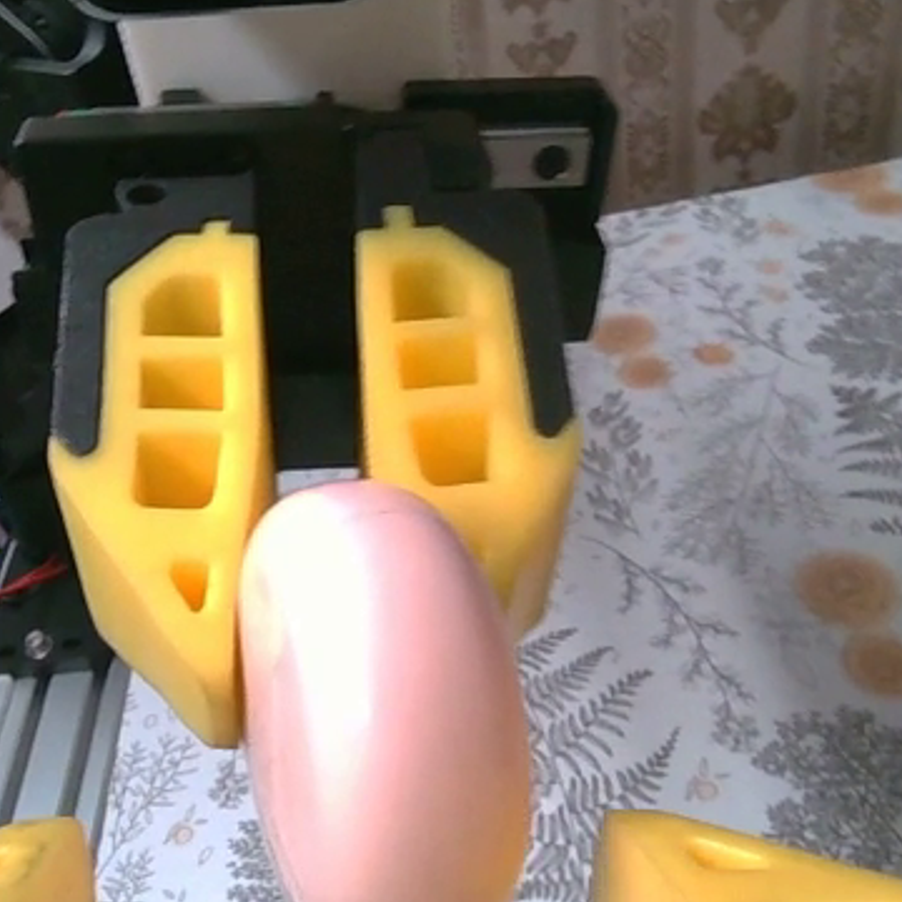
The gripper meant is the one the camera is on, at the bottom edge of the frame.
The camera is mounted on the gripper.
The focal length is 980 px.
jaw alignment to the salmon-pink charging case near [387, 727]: 3mm to the right; 21mm up.
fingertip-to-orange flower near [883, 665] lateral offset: 217mm to the right.
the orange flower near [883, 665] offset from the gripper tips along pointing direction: 244mm.
